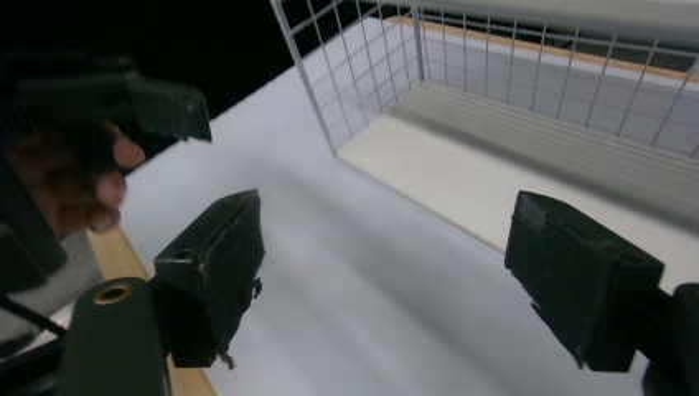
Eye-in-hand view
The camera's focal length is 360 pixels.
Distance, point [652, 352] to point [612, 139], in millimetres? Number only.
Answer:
310
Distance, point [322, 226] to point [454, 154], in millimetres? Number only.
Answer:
145
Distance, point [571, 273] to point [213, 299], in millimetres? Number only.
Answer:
73
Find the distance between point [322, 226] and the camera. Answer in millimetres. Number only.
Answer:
346
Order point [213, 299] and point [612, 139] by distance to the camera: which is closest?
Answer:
point [213, 299]
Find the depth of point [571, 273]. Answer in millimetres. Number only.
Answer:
75
